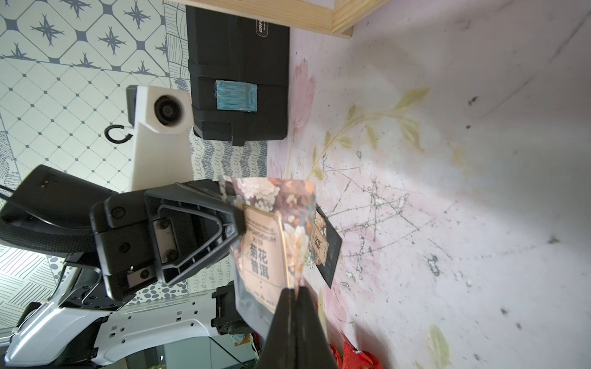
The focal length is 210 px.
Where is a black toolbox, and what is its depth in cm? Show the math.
Pixel: (239, 49)
Edges: (190, 75), (288, 77)
Span in pixels = sqrt((288 - 190)^2 + (77 - 75)^2) = 98 px
Real span ≈ 17.6 cm
Depth = focal length * real span / span in pixels = 210 * 17.6 / 98 = 37.7 cm
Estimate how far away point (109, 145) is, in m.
0.53
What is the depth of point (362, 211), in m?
0.21
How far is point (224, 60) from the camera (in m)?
0.36
